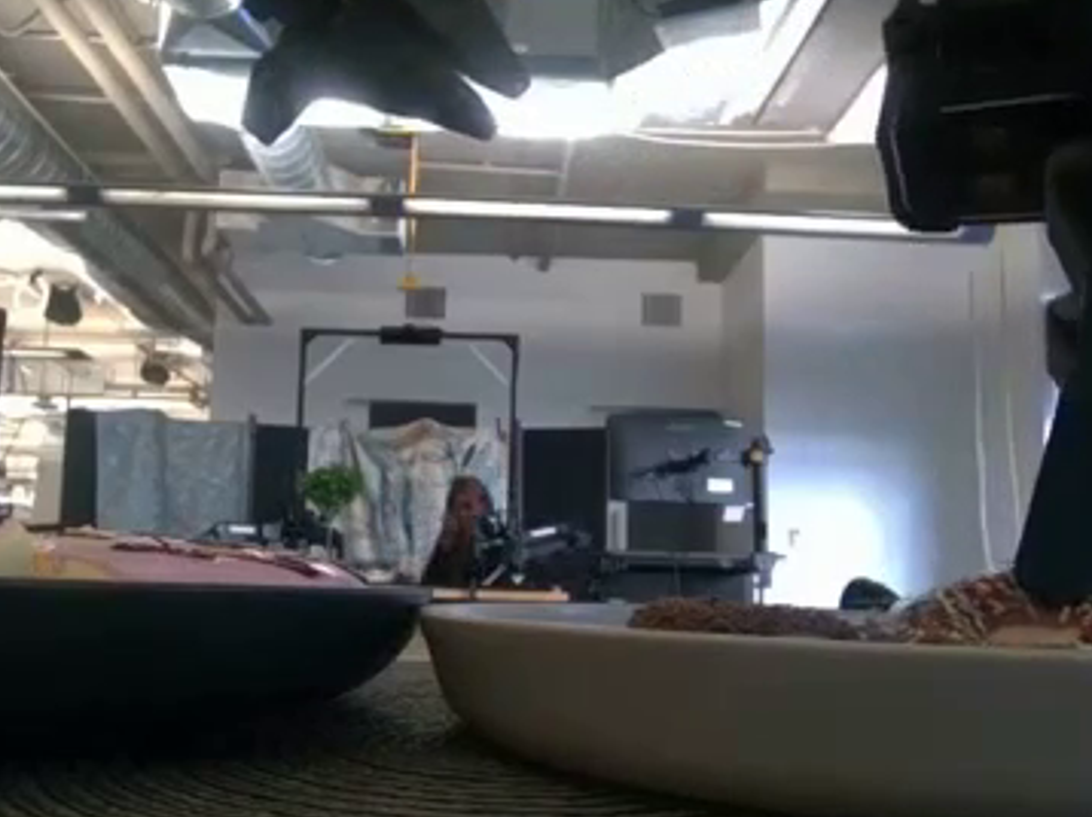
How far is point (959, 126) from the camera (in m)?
0.23
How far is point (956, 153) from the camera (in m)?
0.23
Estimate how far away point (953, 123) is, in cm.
22.5
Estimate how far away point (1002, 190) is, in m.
0.24
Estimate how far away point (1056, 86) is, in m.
0.21
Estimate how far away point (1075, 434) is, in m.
0.18
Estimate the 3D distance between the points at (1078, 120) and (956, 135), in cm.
2.4
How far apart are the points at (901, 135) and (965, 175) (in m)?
0.02
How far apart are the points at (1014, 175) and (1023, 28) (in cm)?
4.1
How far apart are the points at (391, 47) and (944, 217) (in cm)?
23.9
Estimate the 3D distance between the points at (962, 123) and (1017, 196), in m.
0.03
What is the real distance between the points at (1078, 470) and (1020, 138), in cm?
8.8
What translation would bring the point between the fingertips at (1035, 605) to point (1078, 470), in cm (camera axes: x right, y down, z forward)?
0.0, -2.6, -1.4
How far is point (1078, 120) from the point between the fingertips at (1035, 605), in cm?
10.6
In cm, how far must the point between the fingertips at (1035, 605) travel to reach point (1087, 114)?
10.6
